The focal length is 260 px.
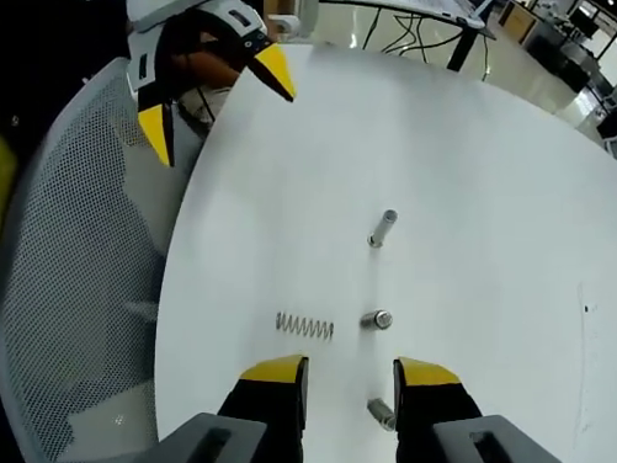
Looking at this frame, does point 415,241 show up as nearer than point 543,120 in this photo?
Yes

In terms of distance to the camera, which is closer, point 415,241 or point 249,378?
point 249,378

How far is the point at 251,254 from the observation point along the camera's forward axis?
258 millimetres

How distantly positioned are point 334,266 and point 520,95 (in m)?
3.008

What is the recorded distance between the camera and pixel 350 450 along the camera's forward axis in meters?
0.180

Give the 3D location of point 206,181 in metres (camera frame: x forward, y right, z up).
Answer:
(0.295, -0.124, 0.060)

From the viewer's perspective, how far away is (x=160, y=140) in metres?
0.157

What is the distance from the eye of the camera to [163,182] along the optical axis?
0.283 metres

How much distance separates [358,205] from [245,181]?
132 mm

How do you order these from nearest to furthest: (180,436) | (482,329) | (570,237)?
(180,436) → (482,329) → (570,237)

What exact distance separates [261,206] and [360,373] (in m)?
0.197

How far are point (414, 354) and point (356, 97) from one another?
1.151 feet

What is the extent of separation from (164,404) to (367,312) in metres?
0.236

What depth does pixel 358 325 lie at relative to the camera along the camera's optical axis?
229 mm

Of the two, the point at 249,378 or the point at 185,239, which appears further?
the point at 185,239

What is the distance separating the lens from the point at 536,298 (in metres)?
0.231

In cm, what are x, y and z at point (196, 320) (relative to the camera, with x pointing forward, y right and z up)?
(23.2, -11.4, -8.5)

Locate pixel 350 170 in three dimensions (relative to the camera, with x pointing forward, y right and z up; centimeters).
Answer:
(29.8, 4.8, 7.2)

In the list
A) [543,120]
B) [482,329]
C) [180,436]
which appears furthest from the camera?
[543,120]

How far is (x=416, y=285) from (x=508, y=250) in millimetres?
143

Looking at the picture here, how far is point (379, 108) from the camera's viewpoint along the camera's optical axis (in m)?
0.344

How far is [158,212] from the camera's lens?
0.923 ft

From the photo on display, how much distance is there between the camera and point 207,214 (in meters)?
0.277
